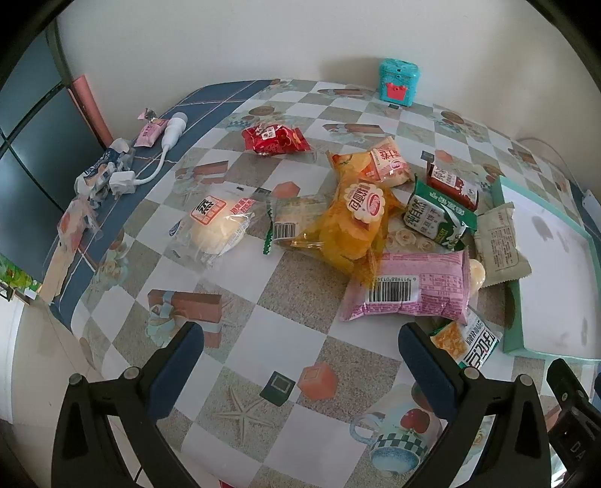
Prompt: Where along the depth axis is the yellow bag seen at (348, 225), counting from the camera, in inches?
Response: 6 inches

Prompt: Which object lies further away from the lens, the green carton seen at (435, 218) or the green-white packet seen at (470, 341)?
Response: the green carton

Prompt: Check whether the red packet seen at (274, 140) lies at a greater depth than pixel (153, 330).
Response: yep

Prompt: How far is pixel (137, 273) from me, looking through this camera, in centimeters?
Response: 22 centimeters

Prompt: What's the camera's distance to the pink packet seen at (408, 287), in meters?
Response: 0.15 meters

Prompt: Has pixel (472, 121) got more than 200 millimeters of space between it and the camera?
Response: yep

